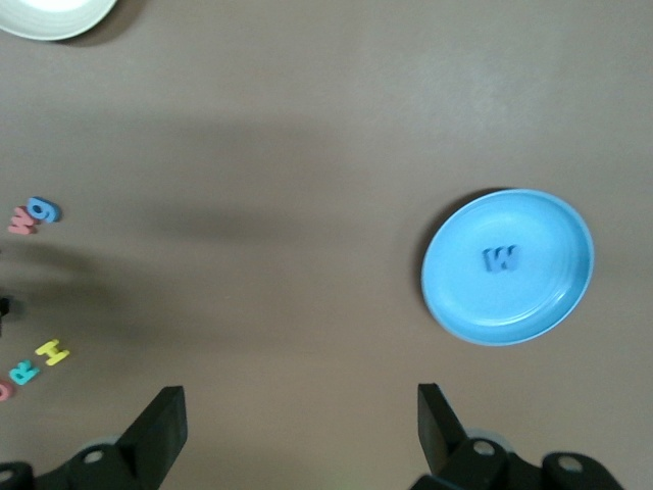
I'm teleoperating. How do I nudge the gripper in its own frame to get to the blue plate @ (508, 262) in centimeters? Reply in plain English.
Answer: 23.0 cm right, 0.4 cm up and 30.9 cm forward to reach the blue plate.
